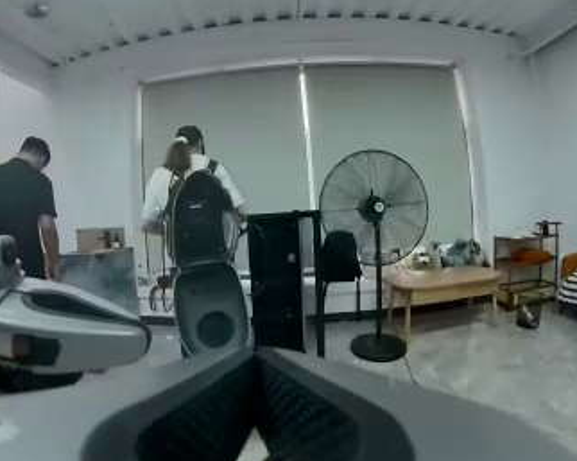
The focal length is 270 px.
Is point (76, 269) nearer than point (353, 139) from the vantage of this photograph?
Yes

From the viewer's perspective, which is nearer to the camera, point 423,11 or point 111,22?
point 111,22

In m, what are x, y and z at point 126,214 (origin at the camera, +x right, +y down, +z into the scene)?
(-1.591, -0.149, 2.373)

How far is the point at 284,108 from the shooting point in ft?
8.252

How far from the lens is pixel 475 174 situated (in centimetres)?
253.6

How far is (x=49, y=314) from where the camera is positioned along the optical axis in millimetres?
132

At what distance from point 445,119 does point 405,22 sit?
42.66 inches

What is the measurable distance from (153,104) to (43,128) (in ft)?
4.555

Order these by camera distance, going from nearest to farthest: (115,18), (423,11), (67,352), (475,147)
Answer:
(67,352)
(115,18)
(423,11)
(475,147)

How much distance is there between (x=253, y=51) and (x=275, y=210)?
156.3 centimetres

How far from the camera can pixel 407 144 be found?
2.579 metres

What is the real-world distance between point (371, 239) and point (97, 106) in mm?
2941

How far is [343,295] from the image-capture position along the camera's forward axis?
243.5 cm

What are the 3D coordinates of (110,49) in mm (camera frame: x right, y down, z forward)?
(-1871, -1943, 2164)

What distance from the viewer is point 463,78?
2435 millimetres

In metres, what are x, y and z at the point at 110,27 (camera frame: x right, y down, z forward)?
(-1.640, -1.915, 1.828)

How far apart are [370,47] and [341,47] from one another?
291mm

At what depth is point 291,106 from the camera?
2.516 metres

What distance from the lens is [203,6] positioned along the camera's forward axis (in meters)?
1.848

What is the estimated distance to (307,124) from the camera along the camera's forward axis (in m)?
2.535

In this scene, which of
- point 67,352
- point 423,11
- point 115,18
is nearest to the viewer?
point 67,352

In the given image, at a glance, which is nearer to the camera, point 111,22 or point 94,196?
point 111,22

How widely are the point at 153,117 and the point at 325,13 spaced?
202.4cm
